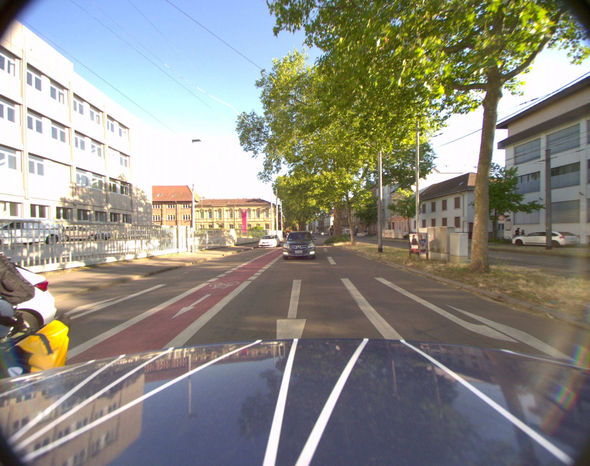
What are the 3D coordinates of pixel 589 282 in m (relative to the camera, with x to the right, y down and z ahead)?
(8.73, 1.40, 6.16)

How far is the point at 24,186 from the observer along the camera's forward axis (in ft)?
68.7

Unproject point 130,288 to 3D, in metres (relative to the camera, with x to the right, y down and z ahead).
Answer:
(-5.42, 1.75, 6.78)

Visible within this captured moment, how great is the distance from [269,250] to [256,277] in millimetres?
11946

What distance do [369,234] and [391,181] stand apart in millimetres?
38415

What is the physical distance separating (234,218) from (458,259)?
2423 inches

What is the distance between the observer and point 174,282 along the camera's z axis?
7.49 m

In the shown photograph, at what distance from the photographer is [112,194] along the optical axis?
31.5 metres

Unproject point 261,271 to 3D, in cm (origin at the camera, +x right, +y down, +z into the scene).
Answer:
(-151, 156, 904)

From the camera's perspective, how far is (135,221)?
118 feet

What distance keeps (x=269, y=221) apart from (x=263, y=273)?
56.2m

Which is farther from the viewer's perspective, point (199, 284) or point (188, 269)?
point (188, 269)

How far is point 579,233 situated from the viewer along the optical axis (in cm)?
2021

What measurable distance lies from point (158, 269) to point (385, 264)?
10682mm

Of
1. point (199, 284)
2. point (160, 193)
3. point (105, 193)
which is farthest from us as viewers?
point (160, 193)

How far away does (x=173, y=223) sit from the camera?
6323 cm

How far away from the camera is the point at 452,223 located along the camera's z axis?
118ft

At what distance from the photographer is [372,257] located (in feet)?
39.0

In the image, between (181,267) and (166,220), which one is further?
(166,220)

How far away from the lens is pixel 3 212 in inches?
780

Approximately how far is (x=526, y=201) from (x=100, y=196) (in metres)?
55.5

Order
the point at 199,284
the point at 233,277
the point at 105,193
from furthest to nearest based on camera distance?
1. the point at 105,193
2. the point at 233,277
3. the point at 199,284

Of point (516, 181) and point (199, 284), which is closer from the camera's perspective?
point (199, 284)
